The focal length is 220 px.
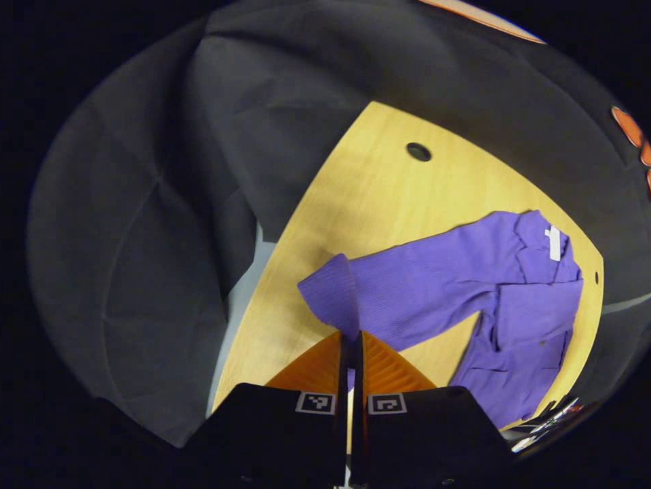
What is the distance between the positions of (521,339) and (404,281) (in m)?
0.290

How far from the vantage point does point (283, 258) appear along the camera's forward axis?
0.272m

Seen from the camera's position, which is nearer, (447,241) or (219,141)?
(447,241)

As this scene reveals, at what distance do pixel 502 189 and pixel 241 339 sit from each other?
0.578 meters

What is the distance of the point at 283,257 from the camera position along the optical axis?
27.2 cm

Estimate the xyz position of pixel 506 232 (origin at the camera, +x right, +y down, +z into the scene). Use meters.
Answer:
(0.344, -0.029, 0.308)

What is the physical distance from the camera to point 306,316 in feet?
0.809

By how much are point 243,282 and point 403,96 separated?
3.326ft

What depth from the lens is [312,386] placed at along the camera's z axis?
0.076m

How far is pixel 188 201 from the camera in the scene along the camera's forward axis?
491 millimetres

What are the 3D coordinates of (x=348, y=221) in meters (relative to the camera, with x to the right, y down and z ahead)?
(0.032, -0.036, 0.296)

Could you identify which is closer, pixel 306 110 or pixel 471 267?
pixel 471 267

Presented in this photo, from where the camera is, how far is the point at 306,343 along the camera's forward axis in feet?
0.767

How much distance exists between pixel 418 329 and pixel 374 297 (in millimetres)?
81

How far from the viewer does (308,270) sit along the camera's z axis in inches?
10.60

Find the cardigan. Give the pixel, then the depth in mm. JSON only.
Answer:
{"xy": [525, 320], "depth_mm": 251}

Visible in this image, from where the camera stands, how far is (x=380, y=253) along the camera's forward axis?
0.915ft

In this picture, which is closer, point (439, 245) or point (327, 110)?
point (439, 245)
